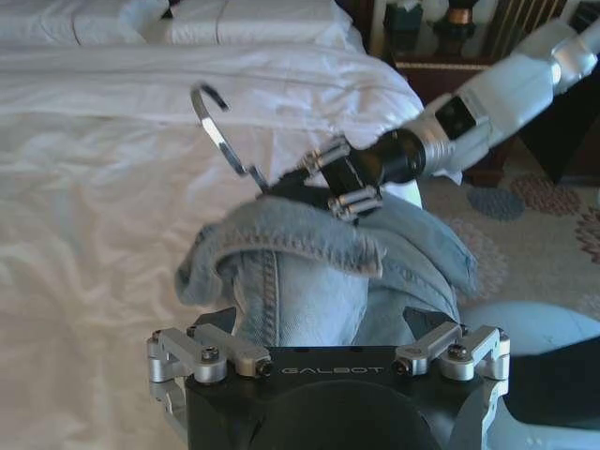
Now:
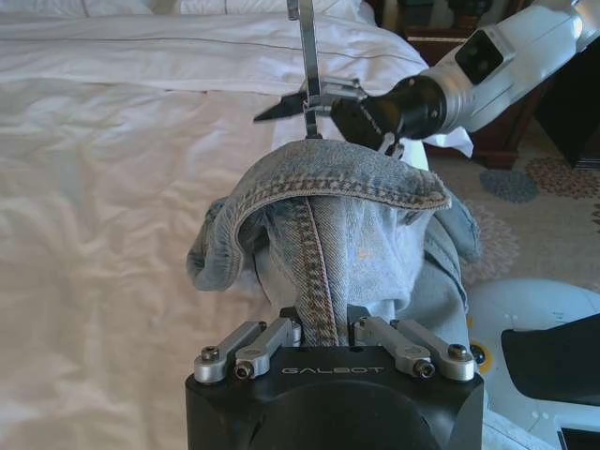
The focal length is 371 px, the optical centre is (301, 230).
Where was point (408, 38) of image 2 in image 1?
[396, 65]
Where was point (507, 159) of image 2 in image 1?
[493, 178]
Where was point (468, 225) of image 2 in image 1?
[462, 258]
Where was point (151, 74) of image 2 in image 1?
[146, 107]
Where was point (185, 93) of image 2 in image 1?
[180, 126]
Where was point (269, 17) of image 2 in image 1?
[261, 47]
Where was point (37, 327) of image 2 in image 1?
[42, 384]
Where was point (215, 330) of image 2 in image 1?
hidden
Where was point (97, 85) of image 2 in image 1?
[92, 119]
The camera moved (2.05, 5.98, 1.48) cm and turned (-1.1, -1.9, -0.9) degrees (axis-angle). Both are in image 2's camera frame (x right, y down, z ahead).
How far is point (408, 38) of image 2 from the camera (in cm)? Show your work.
In image 1: (396, 65)
Lens distortion: small
With the camera's turn undone = (396, 65) rotated by (1.1, 1.9, 0.9) degrees = (413, 56)
Shift in y = 56 − 38 = 18 px
Pixels from centre = 56 − 230 = -174 px
Depth = (focal length × move down − pixels from centre × move ahead) ÷ shift = (371 × 5.98 − (-174) × 1.48) ÷ 18 = (2218.58 − (-257.52)) ÷ 18 = 2476.1 ÷ 18 = 137.6 cm
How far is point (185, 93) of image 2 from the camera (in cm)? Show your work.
In image 1: (180, 126)
Lens distortion: small
With the camera's turn undone = (180, 126) rotated by (1.1, 1.9, 0.9) degrees = (195, 118)
Shift in y = 118 − 93 = 25 px
Pixels from centre = 118 − 230 = -112 px
Depth = (focal length × move down − pixels from centre × move ahead) ÷ shift = (371 × 5.98 − (-112) × 1.48) ÷ 25 = (2218.58 − (-165.76)) ÷ 25 = 2384.34 ÷ 25 = 95.4 cm
